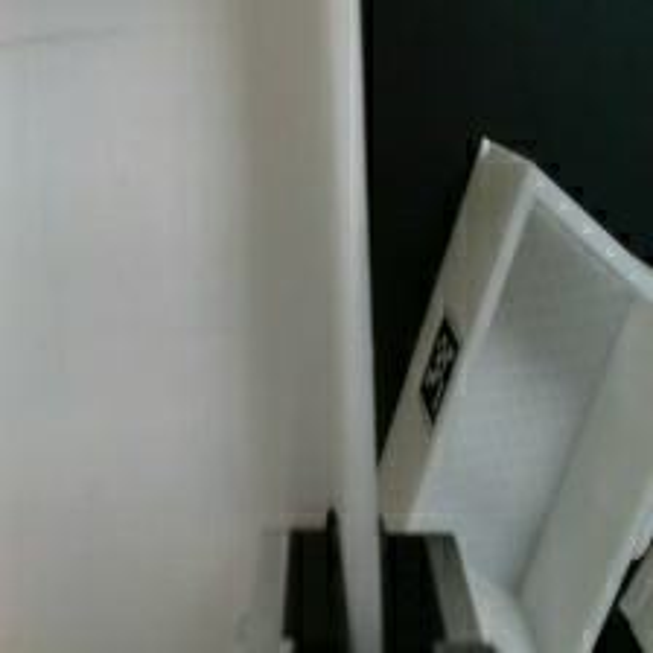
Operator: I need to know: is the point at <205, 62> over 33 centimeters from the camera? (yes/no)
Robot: no
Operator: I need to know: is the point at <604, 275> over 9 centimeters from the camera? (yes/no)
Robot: yes
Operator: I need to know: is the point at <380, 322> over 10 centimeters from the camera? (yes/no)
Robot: yes
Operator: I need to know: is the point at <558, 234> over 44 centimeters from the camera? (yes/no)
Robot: no
